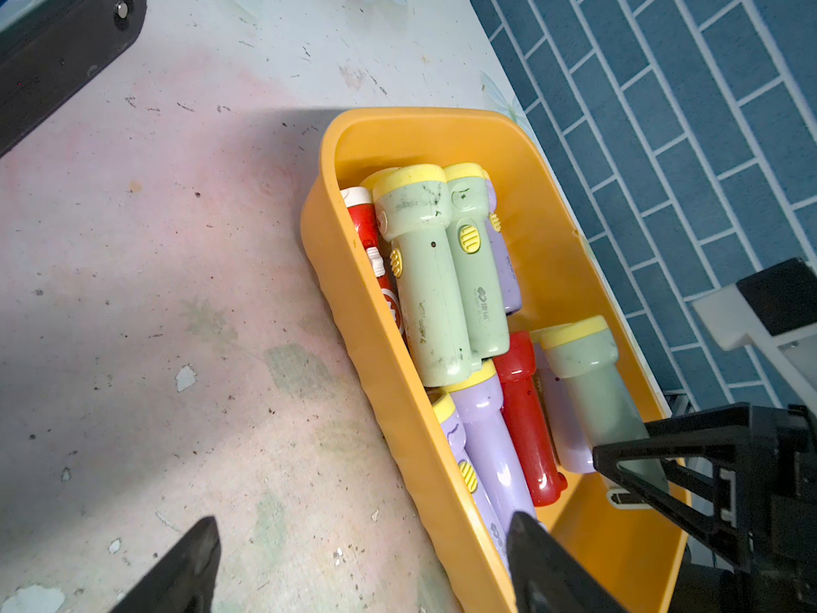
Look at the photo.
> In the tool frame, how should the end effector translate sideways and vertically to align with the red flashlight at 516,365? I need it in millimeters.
Go 112 mm to the right and 64 mm down.
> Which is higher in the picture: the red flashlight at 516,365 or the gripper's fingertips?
In the picture, the red flashlight at 516,365 appears higher than the gripper's fingertips.
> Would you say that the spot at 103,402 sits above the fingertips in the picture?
Yes.
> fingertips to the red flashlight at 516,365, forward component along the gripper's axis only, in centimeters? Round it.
Approximately 16 cm.
